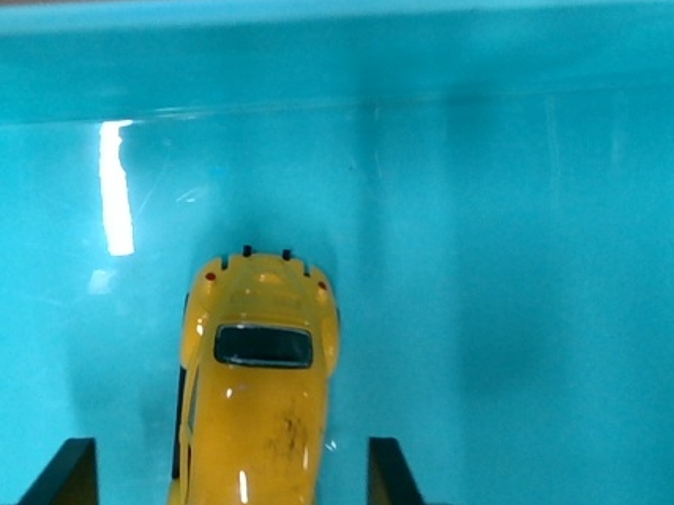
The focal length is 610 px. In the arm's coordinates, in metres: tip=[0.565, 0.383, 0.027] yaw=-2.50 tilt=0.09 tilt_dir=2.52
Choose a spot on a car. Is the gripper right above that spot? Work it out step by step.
Car: at (248, 422)
Where the gripper would land: (231, 462)
Error right in the picture ~ 0.006 m
Error up in the picture ~ 0.016 m
Picture right, in the arm's axes = (cos(yaw), sin(yaw)) = (cos(-2.50), sin(-2.50)) = (-0.801, -0.598)
Picture up, in the arm's axes = (-sin(yaw), cos(yaw)) = (0.598, -0.801)
Move = error right * picture right + error up * picture up = 0.006 * (-0.801, -0.598) + 0.016 * (0.598, -0.801) = (0.005, -0.016) m
New position = tip + move = (0.565, 0.383) + (0.005, -0.016) = (0.570, 0.367) m
Length of the move = sqrt(0.005**2 + (-0.016)**2) = 0.017 m
Lined up (within 0.02 m)? 0.017 < 0.02, so yes
